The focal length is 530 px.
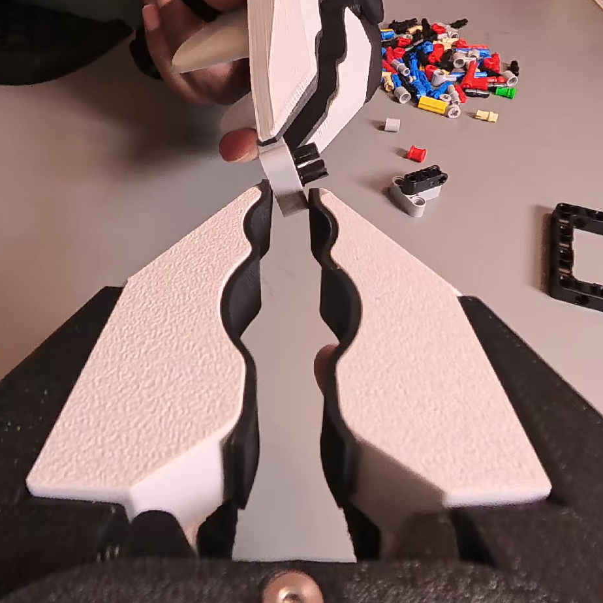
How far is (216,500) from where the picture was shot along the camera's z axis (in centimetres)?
7.9

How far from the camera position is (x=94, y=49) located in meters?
0.33

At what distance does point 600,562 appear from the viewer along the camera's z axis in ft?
0.20

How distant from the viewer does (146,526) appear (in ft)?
0.20

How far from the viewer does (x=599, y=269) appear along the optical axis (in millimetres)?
239

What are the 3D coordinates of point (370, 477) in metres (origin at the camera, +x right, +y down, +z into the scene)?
(0.009, 0.023, 0.074)

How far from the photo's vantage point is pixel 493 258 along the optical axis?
241mm

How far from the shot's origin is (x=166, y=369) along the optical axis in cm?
8.1

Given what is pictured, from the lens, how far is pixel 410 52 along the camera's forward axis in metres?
0.34

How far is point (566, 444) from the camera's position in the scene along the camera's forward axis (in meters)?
0.07
